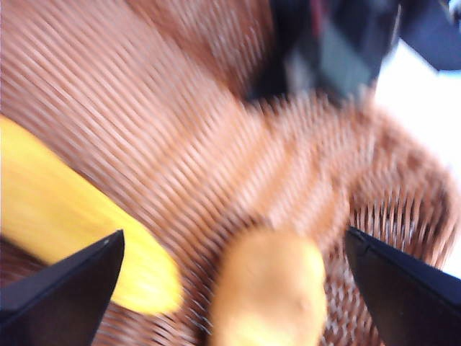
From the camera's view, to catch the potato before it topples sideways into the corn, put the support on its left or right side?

left

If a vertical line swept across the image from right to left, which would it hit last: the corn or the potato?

the corn

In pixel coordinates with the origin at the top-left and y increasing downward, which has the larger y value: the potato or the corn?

the potato

